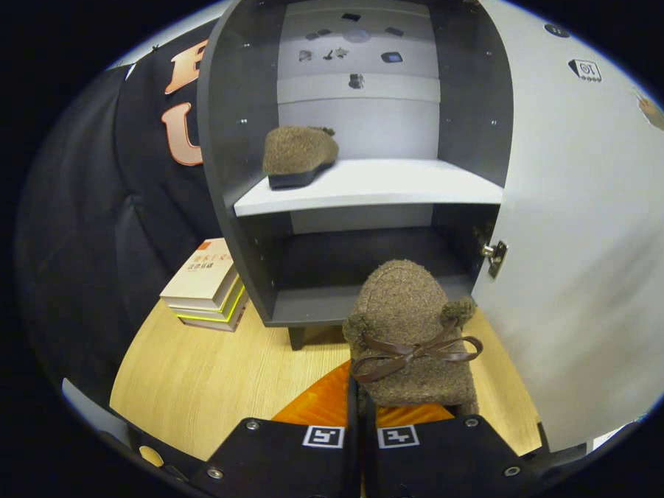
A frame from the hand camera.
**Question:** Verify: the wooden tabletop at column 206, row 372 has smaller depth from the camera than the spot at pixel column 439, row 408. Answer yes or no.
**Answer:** no

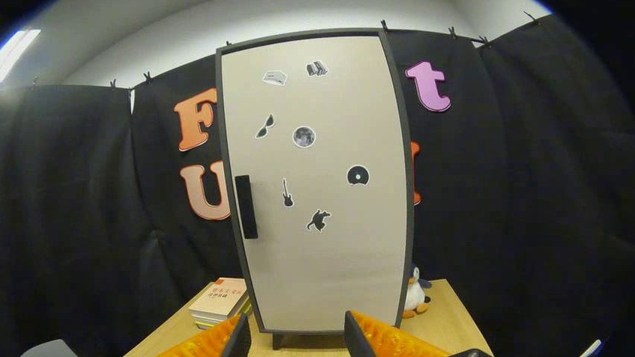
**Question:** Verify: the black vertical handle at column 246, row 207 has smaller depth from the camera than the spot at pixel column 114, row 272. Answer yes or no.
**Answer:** yes

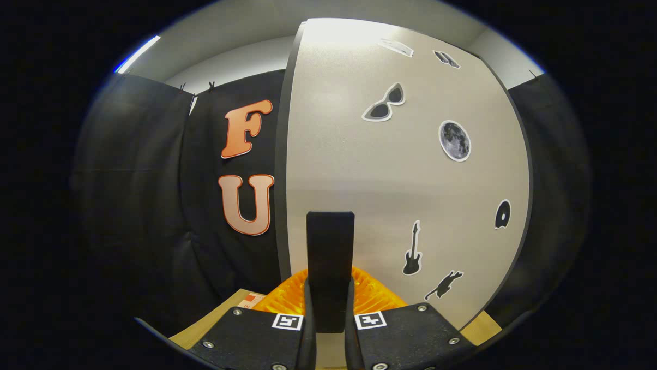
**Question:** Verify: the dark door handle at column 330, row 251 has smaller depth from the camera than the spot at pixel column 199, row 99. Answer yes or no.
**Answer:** yes

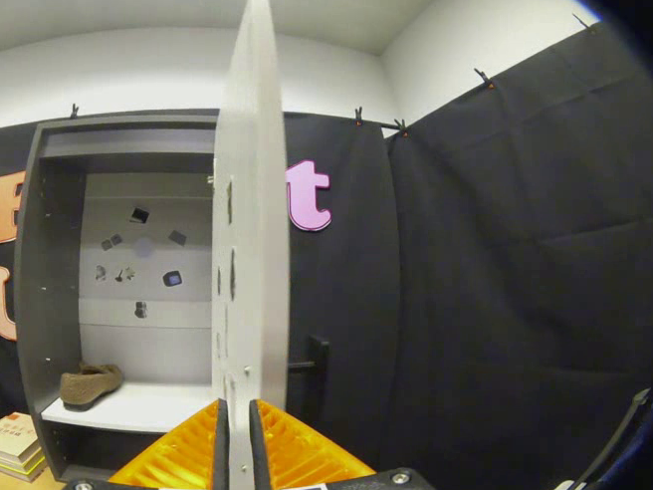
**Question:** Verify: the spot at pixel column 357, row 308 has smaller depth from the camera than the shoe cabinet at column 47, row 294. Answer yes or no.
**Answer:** no

